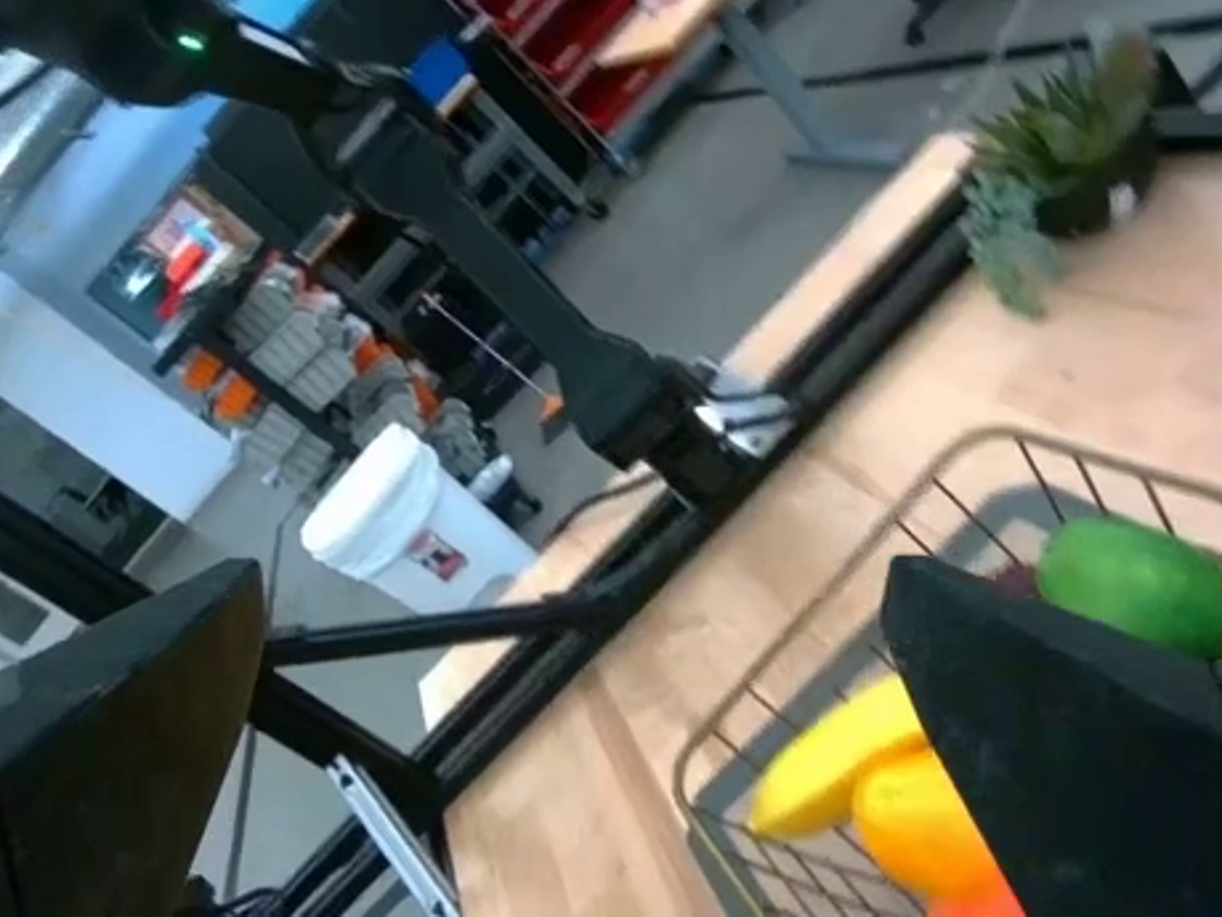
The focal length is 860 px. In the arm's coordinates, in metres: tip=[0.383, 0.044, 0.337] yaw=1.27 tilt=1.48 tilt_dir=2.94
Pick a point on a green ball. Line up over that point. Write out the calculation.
Green ball: pixel (1127, 575)
Going straight down, the gripper lands: below the image
Error right in the image ~ 0.059 m
Error up in the image ~ 0.152 m
Image right, in the arm's axes = (cos(yaw), sin(yaw)) = (cos(1.27), sin(1.27)) = (0.296, 0.955)
Image up, in the arm's axes = (-sin(yaw), cos(yaw)) = (-0.955, 0.296)
Move = error right * image right + error up * image up = 0.059 * (0.296, 0.955) + 0.152 * (-0.955, 0.296) = (-0.128, 0.101) m
New position = tip + move = (0.383, 0.044) + (-0.128, 0.101) = (0.255, 0.145) m
Length of the move = sqrt((-0.128)**2 + 0.101**2) = 0.163 m
Lined up already (within 0.02 m)? 0.163 >= 0.02, so no
